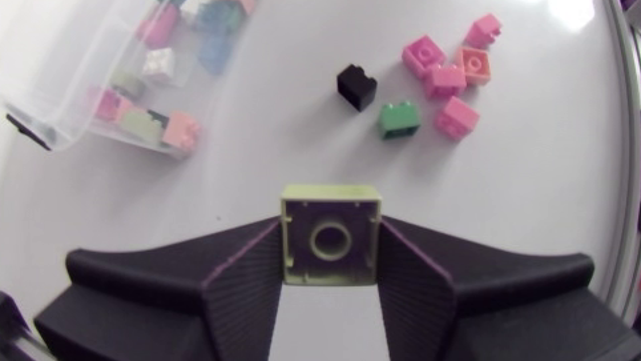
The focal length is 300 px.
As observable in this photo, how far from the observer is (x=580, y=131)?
25.0 cm

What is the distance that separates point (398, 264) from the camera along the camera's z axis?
7.5 cm

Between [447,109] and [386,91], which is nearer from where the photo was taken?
[447,109]

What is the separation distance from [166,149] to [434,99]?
25.0 cm

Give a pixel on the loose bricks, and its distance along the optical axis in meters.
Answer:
(428, 83), 0.256 meters

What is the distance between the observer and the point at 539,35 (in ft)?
0.886

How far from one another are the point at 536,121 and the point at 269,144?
28.0cm

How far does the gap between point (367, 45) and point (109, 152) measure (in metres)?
0.316

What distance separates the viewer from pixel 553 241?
23.9 centimetres

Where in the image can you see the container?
(63, 23)

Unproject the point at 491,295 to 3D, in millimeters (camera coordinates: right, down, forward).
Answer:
(27, 19, 40)

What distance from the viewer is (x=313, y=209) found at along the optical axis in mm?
92

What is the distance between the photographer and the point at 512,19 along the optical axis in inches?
10.86

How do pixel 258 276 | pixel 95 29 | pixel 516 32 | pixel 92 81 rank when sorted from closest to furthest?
pixel 258 276 < pixel 92 81 < pixel 95 29 < pixel 516 32

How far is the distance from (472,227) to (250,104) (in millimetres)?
242

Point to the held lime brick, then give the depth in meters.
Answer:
(331, 233), 0.094 meters

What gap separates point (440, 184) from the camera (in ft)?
0.847

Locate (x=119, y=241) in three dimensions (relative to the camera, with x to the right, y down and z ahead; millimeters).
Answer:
(-221, 75, 275)

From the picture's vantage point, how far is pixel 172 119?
223 mm
